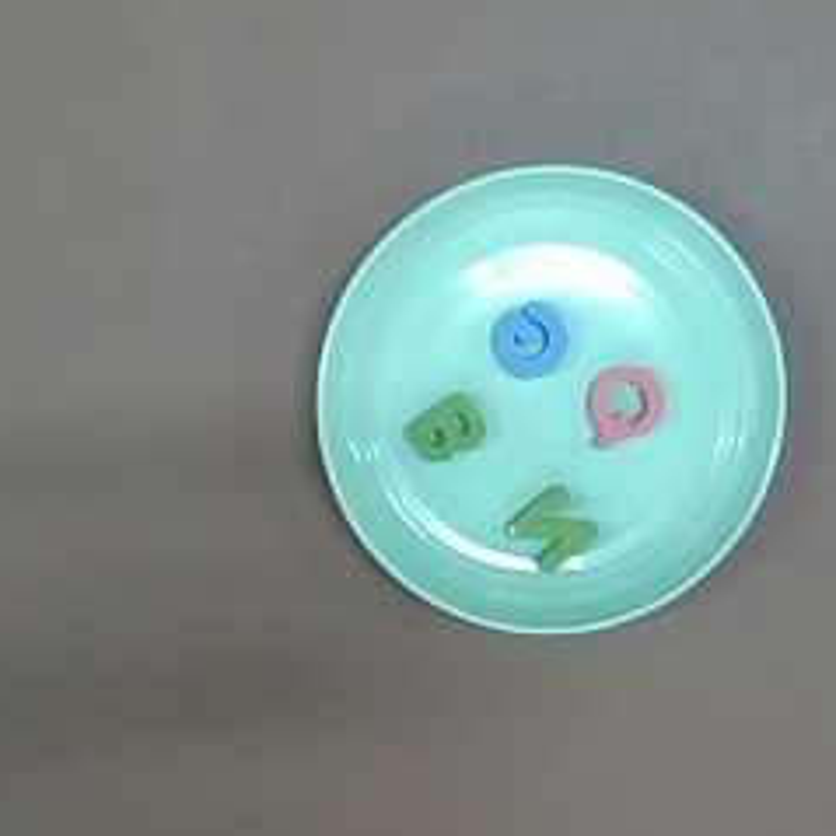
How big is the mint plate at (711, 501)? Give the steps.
Actual size ≈ 19.9 cm
Edge pixels: (316, 400), (788, 400)
Size in the image = 788 - 316 = 472 px
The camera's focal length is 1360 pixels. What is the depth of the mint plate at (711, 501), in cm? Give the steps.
Distance from the camera = focal length * actual size / size in the image = 1360 * 19.9 / 472 = 57.3 cm
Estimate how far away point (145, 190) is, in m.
0.58
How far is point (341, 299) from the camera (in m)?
0.56
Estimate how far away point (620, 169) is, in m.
0.57
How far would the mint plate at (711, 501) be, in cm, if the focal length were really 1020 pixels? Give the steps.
Distance from the camera = focal length * actual size / size in the image = 1020 * 19.9 / 472 = 43.0 cm
